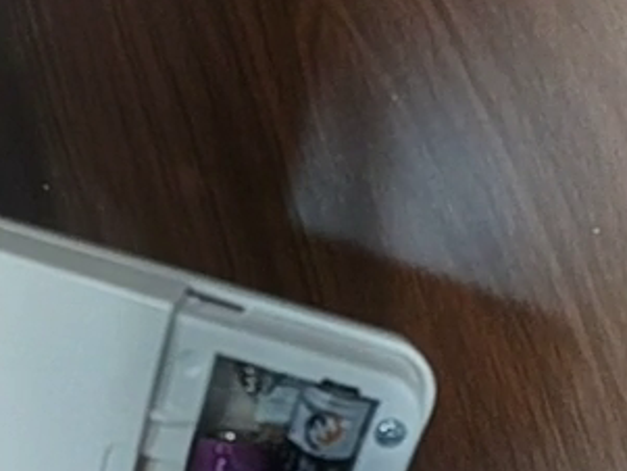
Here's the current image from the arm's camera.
the spot at x=173, y=303/the spot at x=390, y=30 farther from lens: The spot at x=390, y=30.
distance camera to the spot at x=369, y=399: 8 centimetres.
est. distance the spot at x=173, y=303 to the spot at x=598, y=440: 12 centimetres.
the spot at x=28, y=13 distance from lens: 23 centimetres.
